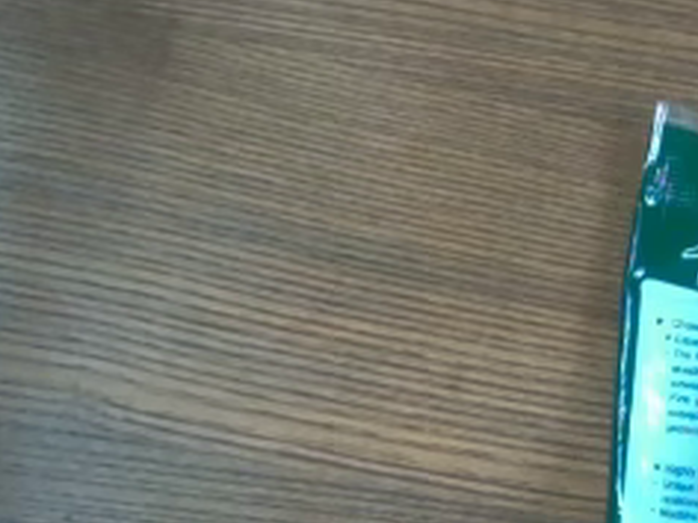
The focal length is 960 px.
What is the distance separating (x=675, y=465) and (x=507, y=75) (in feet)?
0.354

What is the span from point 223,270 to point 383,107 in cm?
5.8

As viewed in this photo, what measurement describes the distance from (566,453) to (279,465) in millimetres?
70

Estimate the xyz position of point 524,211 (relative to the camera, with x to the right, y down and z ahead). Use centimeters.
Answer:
(4.6, -1.3, 24.4)

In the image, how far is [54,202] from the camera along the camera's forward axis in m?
0.239

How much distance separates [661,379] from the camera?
0.739ft

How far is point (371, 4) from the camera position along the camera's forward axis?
0.830ft

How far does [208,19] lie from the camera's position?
0.818 feet

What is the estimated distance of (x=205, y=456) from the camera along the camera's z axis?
0.229 meters

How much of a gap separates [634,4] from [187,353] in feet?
0.491

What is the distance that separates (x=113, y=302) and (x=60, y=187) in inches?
1.23

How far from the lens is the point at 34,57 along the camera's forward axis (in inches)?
9.65

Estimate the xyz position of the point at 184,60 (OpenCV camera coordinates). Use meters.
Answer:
(-0.040, -0.050, 0.247)

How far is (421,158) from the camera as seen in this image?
246 mm

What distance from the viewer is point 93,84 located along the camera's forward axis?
9.63 inches

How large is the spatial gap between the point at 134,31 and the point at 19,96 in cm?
3.2

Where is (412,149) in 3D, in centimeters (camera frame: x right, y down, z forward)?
(1.7, -2.8, 24.6)

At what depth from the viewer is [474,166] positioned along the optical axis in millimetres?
246
